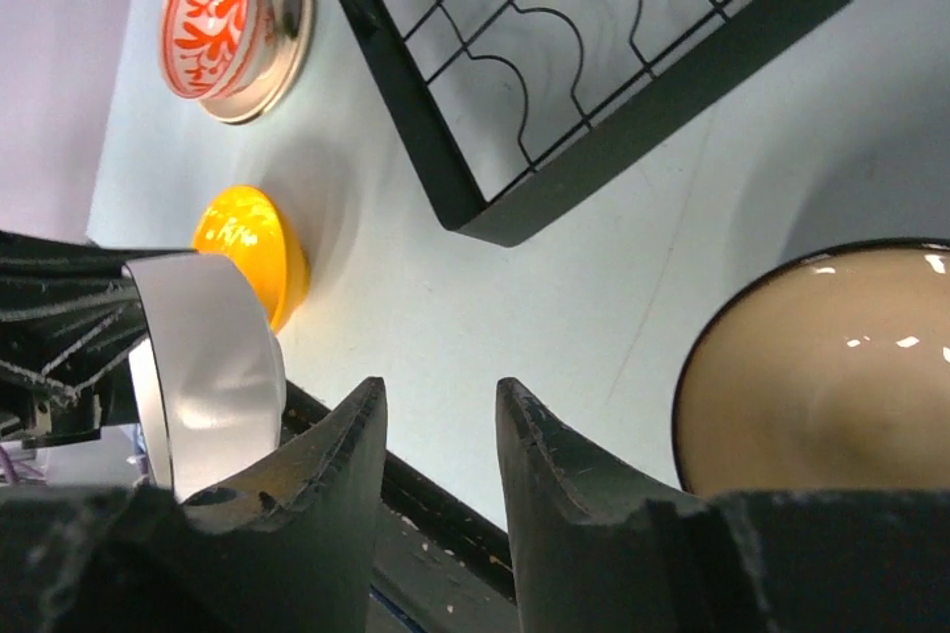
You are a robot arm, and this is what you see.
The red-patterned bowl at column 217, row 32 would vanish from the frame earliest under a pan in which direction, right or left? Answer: right
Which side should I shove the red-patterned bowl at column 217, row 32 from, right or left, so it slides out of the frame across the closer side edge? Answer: right
